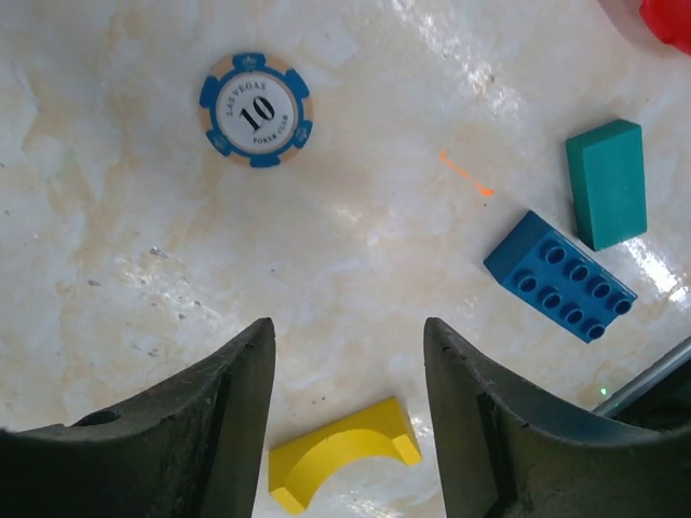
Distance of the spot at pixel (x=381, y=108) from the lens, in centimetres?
About 17 cm
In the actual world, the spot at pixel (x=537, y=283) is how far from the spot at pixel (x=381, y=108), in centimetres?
About 10 cm
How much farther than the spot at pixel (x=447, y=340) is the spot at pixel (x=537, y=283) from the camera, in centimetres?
About 7 cm
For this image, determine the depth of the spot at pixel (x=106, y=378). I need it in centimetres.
About 22 cm
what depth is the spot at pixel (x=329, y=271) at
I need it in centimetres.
About 20 cm
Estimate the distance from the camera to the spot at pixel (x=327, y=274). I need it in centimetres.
About 20 cm
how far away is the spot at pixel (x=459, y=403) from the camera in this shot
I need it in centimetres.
About 10 cm
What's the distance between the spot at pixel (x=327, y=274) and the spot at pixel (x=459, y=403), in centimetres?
About 11 cm
